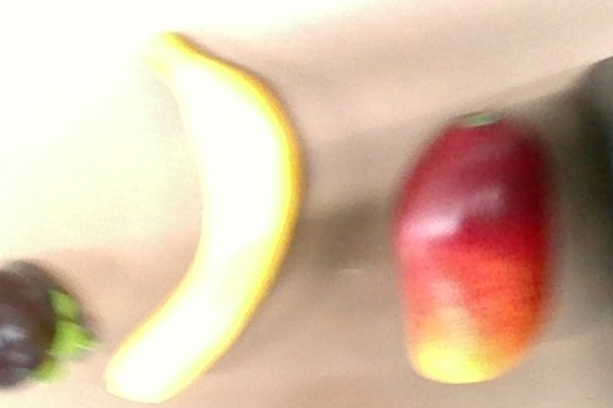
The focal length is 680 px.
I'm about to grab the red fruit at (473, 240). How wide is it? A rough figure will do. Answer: 2 inches
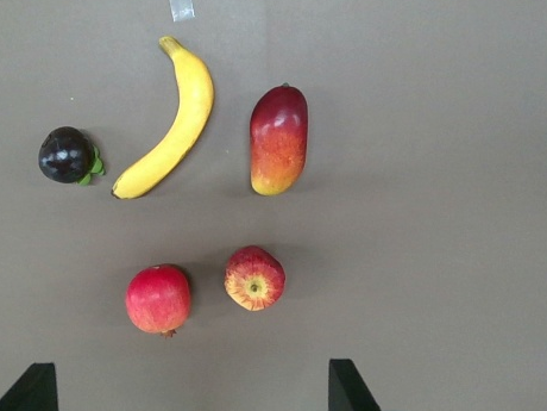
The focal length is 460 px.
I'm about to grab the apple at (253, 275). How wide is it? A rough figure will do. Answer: 3 inches
